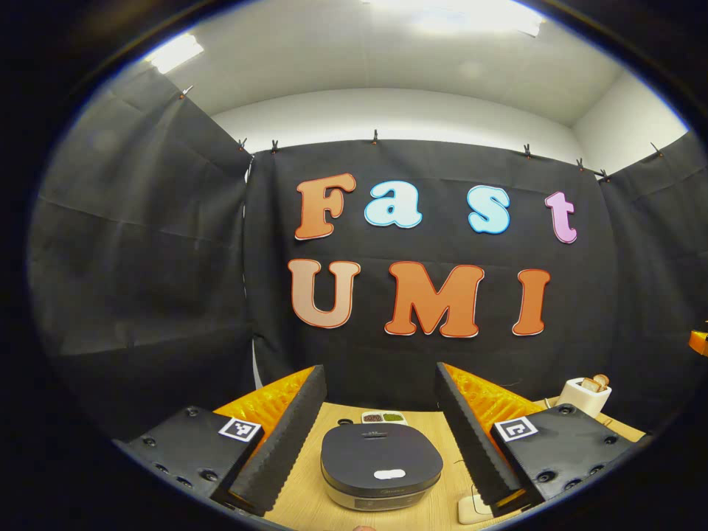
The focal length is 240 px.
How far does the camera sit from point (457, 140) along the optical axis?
2.842 feet

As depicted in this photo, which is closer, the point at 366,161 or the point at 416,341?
the point at 416,341

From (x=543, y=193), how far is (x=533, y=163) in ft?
0.61

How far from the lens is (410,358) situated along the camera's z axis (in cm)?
76.2

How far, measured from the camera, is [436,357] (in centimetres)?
74.2

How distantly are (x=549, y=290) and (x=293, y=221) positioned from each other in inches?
42.12

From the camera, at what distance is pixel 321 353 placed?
83.2 cm

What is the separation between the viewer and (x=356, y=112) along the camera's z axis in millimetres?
964

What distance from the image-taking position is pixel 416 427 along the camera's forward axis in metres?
0.59

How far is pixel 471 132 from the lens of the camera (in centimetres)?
86.4

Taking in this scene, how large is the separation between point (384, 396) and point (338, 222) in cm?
77.7

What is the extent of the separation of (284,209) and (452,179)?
69.1 cm

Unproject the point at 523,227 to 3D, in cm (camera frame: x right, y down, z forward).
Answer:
(64.9, -17.2, 72.9)

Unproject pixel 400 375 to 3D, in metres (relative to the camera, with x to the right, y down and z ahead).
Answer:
(0.159, 0.459, 0.762)

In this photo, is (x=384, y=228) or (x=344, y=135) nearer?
(x=384, y=228)

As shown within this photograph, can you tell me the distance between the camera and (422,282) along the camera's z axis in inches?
30.57
